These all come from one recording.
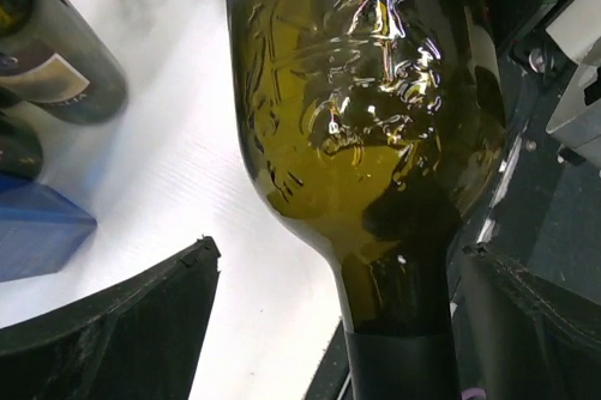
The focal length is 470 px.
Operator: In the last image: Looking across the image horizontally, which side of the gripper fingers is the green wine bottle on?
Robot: Left.
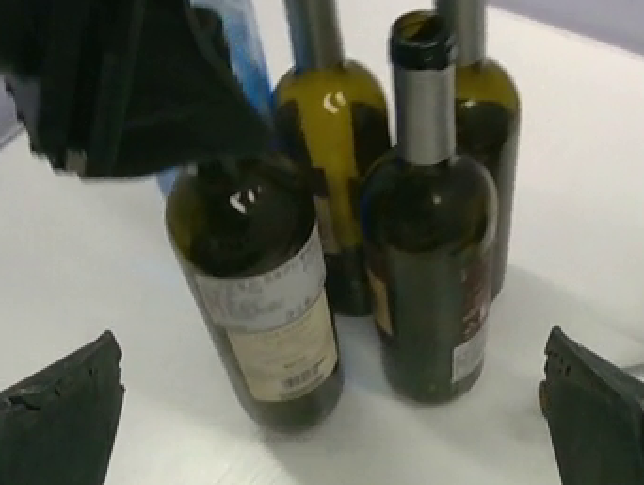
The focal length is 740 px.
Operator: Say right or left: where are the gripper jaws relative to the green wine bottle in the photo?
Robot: Left.
